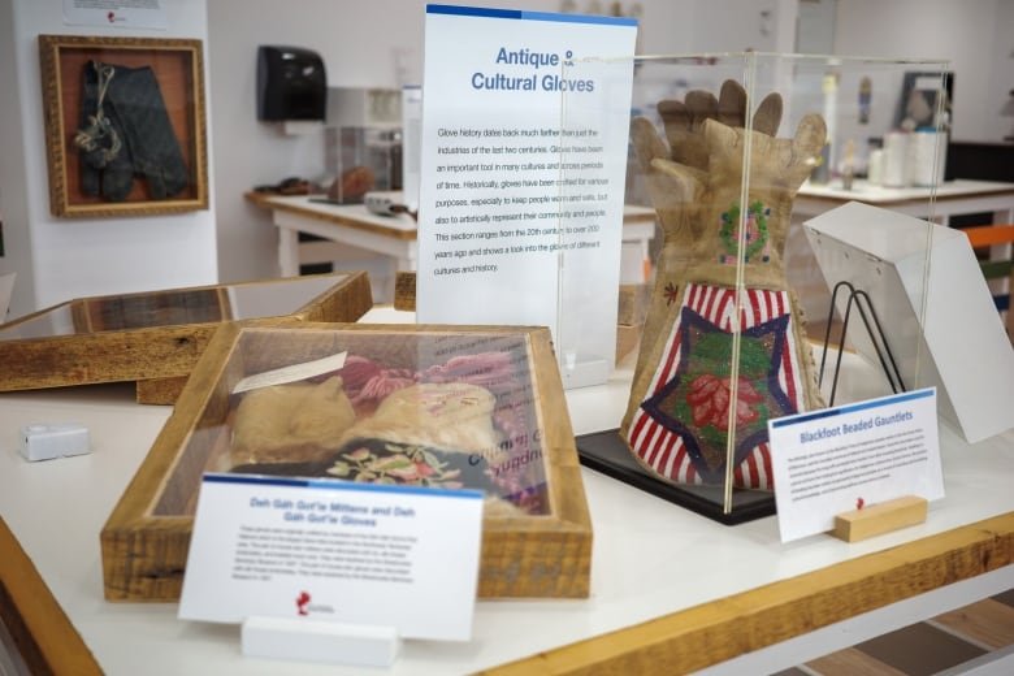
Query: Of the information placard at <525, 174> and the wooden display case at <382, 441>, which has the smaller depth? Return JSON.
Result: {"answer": "wooden display case"}
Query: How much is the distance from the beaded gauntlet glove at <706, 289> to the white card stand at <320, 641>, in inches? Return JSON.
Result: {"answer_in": 20.8}
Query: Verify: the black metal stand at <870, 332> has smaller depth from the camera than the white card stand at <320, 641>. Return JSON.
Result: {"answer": false}
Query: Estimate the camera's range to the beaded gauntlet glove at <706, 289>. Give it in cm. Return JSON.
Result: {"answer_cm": 157.3}
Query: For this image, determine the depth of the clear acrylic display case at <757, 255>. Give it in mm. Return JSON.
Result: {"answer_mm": 1543}
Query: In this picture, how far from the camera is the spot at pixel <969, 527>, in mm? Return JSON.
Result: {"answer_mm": 1562}
